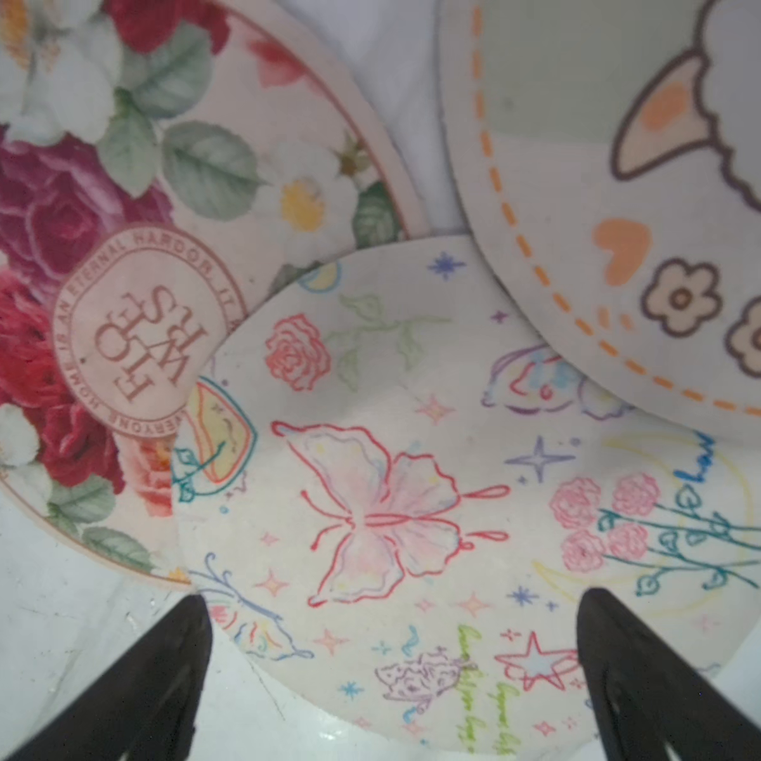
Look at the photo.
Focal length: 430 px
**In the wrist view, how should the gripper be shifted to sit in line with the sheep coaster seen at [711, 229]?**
2.9 in to the right, then 2.8 in up.

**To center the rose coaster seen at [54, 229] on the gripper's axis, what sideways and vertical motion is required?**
3.9 in to the left, then 2.7 in up.

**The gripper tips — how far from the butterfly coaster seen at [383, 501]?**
Roughly 1.6 in.

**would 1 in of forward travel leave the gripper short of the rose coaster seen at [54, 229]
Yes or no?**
Yes.

